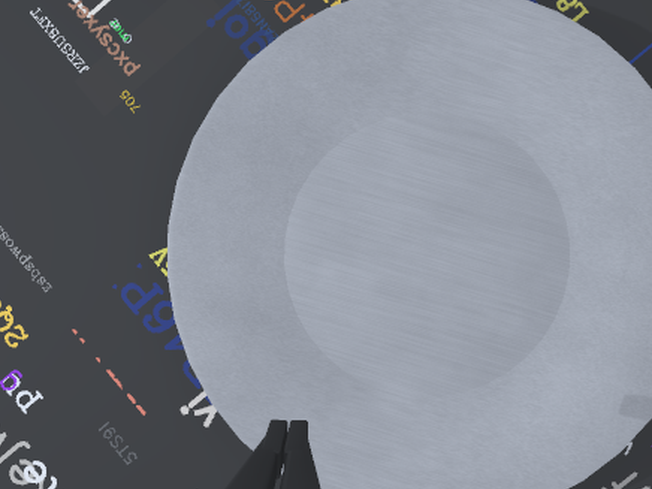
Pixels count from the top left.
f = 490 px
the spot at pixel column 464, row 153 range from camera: 238 mm
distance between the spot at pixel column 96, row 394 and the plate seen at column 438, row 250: 184 mm
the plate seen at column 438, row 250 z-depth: 238 mm
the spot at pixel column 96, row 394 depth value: 246 mm
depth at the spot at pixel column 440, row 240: 238 mm
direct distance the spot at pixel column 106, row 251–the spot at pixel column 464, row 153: 181 mm
